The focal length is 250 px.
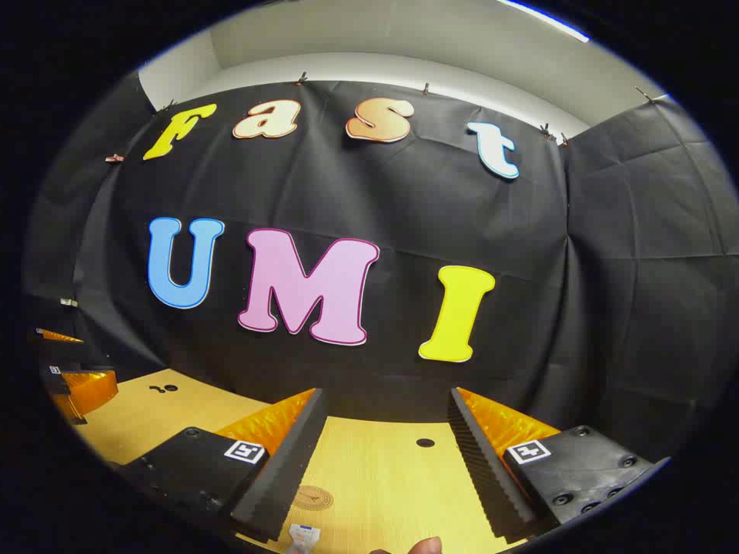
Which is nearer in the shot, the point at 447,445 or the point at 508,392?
the point at 447,445

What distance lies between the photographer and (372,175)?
0.648m

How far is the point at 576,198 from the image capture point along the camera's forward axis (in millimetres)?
633

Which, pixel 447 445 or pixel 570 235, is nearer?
pixel 447 445

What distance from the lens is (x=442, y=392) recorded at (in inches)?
26.12

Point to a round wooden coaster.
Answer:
(312, 499)

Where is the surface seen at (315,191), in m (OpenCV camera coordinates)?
(-0.151, -0.271, 0.643)

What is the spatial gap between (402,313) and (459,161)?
21.95 inches

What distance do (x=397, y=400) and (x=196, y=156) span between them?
1136 millimetres

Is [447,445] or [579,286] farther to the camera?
[579,286]

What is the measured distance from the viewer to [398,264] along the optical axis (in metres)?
0.655

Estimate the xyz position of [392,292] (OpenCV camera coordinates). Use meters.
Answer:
(0.063, 0.048, 0.655)

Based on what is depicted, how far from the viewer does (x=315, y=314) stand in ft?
2.148

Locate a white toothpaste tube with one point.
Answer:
[302,536]

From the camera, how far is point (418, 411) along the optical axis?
664 mm

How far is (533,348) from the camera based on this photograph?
66.4 centimetres

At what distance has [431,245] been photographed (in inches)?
25.85

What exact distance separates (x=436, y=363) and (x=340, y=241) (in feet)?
1.574

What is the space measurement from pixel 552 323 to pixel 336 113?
3.556ft
